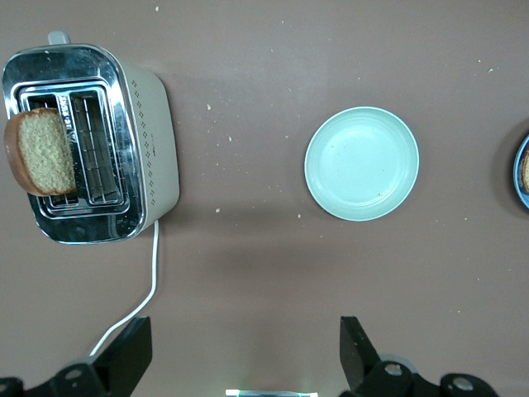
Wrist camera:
The distance from the camera to the toaster @ (x=111, y=102) is 382 millimeters.
From the look of it, the blue plate @ (x=362, y=153) is 564 millimeters from the camera.
Width-wise, the blue plate @ (x=362, y=153) comes in at 197 millimeters.
The estimated distance from the toaster @ (x=111, y=102) to the blue plate @ (x=362, y=153) is 400 millimeters.
